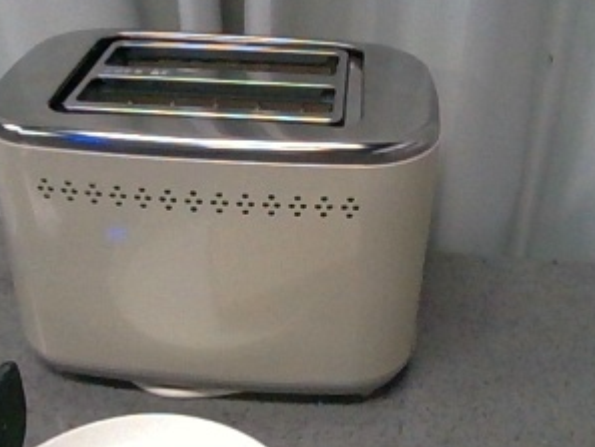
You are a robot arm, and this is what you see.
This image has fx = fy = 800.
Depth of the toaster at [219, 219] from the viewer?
41.6 cm
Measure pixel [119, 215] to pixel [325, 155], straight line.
11.5 cm
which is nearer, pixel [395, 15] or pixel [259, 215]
Pixel [259, 215]
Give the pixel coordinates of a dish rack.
I can't tell, because I don't see any dish rack.
